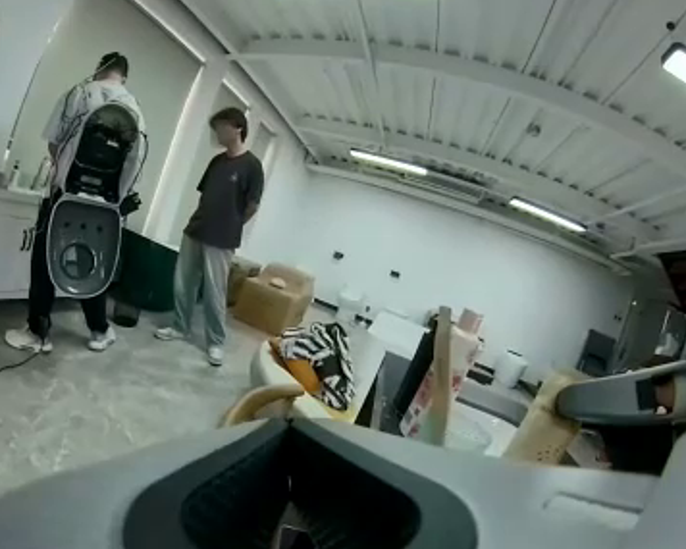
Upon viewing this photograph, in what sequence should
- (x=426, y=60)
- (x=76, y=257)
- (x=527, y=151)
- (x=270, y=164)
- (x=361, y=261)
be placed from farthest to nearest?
(x=361, y=261) > (x=270, y=164) > (x=527, y=151) > (x=426, y=60) > (x=76, y=257)

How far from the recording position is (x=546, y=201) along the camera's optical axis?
13.128 ft

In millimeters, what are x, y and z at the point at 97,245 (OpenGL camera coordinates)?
(-1157, 146, -1078)

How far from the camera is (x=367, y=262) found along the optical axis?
5017 millimetres

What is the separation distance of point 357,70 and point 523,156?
2.271 metres

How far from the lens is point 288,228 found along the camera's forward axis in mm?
5387

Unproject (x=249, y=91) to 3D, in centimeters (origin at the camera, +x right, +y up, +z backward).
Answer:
(-113.1, 241.0, -329.0)

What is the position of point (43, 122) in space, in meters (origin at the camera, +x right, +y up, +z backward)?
(-2.061, 1.133, -1.252)

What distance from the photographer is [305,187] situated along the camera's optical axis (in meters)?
5.115

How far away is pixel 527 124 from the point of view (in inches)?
106.01

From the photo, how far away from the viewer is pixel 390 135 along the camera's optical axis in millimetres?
3983

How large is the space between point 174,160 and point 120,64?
1.698 meters

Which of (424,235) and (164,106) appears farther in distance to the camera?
(424,235)

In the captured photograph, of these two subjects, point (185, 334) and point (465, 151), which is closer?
point (185, 334)

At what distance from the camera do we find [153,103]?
2.166 meters

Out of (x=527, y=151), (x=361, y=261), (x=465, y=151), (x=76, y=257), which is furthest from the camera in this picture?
(x=361, y=261)

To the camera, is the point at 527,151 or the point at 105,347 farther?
the point at 527,151

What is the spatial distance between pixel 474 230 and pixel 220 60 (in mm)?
4374

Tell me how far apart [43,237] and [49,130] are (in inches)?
21.12

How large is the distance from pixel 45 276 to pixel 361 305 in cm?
441.4

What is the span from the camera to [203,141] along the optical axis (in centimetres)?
296.7

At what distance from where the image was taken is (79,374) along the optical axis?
106.3 cm

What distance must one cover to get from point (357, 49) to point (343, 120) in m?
1.803
